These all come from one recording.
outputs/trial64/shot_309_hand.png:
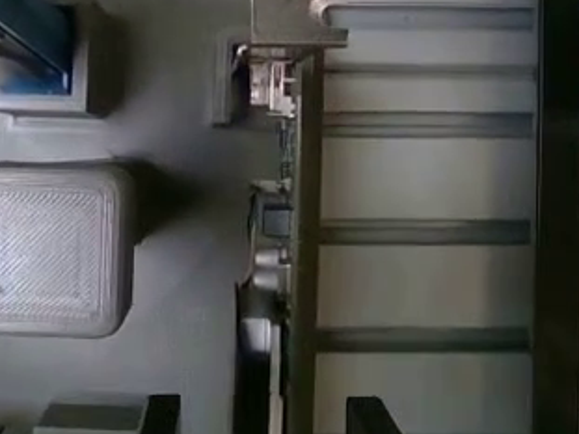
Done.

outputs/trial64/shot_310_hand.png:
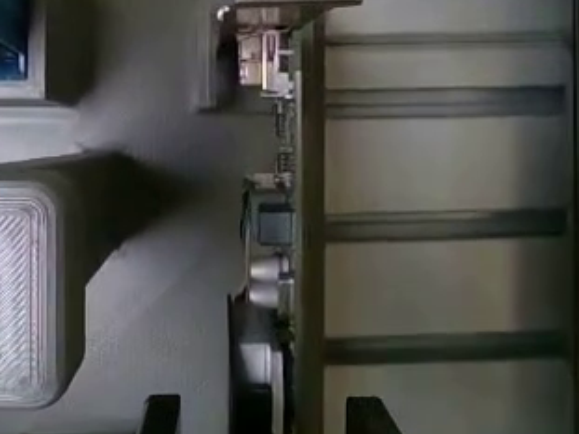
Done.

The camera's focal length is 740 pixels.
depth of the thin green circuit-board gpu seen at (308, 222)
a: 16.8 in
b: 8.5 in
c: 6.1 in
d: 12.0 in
c
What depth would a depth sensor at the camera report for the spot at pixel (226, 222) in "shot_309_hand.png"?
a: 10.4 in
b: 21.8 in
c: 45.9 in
a
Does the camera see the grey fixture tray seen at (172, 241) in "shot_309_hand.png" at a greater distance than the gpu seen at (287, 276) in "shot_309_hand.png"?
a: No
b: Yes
b
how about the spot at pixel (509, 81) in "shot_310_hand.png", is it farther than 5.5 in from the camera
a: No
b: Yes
b
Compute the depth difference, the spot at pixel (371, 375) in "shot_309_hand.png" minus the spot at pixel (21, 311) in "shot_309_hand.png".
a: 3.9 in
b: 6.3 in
b
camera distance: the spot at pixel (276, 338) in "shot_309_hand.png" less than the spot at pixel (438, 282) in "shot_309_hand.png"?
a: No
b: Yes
b
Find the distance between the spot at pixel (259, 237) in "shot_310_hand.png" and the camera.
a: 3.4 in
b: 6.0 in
b
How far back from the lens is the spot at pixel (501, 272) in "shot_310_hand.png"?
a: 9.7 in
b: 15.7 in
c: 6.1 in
a
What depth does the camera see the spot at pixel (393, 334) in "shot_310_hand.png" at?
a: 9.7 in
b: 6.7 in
a
